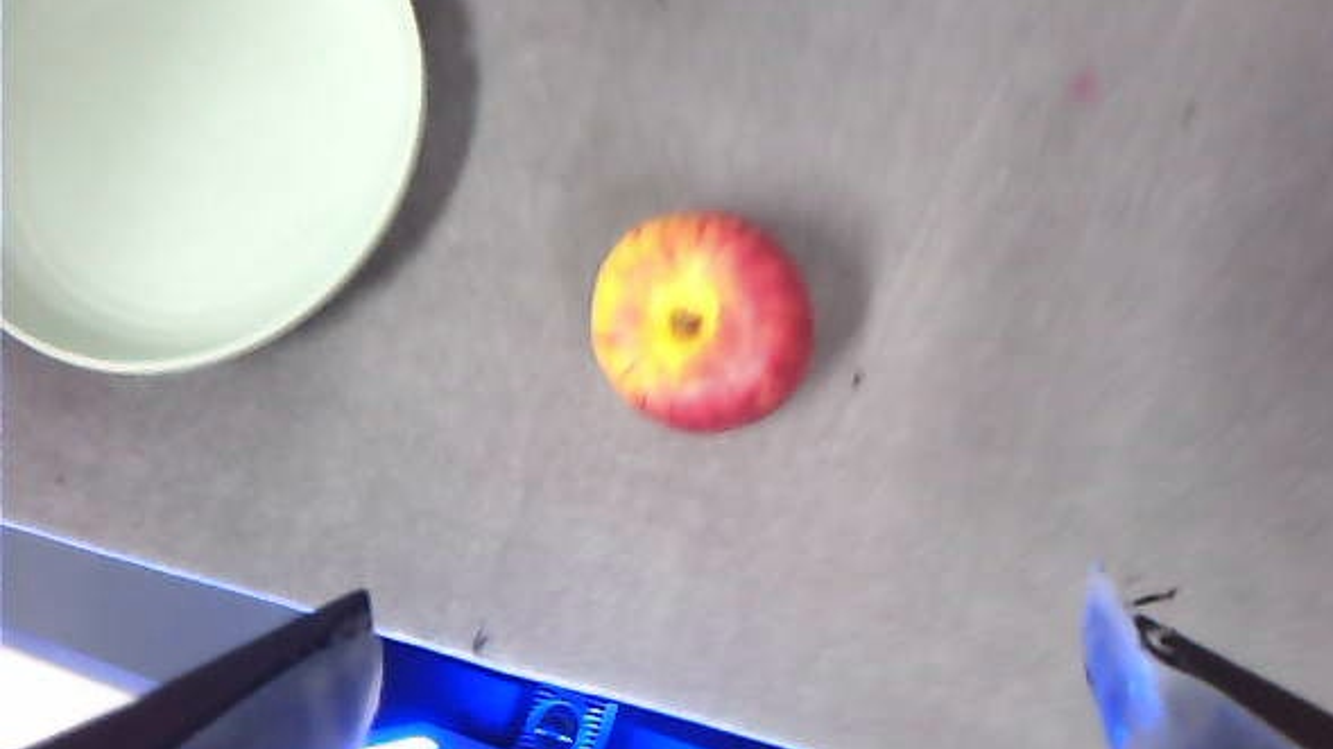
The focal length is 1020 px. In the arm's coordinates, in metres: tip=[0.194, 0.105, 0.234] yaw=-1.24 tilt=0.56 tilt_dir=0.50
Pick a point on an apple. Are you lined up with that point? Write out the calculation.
Apple: at (700, 320)
Spot straight below the gripper: (800, 614)
Error right in the image ~ -0.028 m
Error up in the image ~ 0.088 m
Image right, in the arm's axes = (cos(yaw), sin(yaw)) = (cos(-1.24), sin(-1.24)) = (0.325, -0.946)
Image up, in the arm's axes = (-sin(yaw), cos(yaw)) = (0.946, 0.325)
Move = error right * image right + error up * image up = -0.028 * (0.325, -0.946) + 0.088 * (0.946, 0.325) = (0.074, 0.055) m
New position = tip + move = (0.194, 0.105) + (0.074, 0.055) = (0.268, 0.160) m
Length of the move = sqrt(0.074**2 + 0.055**2) = 0.092 m
Lined up (within 0.02 m)? 0.092 >= 0.02, so no
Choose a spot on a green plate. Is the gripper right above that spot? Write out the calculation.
Green plate: at (200, 112)
Spot straight below the gripper: (800, 614)
Error right in the image ~ -0.234 m
Error up in the image ~ 0.190 m
Image right, in the arm's axes = (cos(yaw), sin(yaw)) = (cos(-1.24), sin(-1.24)) = (0.325, -0.946)
Image up, in the arm's axes = (-sin(yaw), cos(yaw)) = (0.946, 0.325)
Move = error right * image right + error up * image up = -0.234 * (0.325, -0.946) + 0.190 * (0.946, 0.325) = (0.104, 0.283) m
New position = tip + move = (0.194, 0.105) + (0.104, 0.283) = (0.298, 0.388) m
Length of the move = sqrt(0.104**2 + 0.283**2) = 0.302 m
Lined up (within 0.02 m)? 0.302 >= 0.02, so no
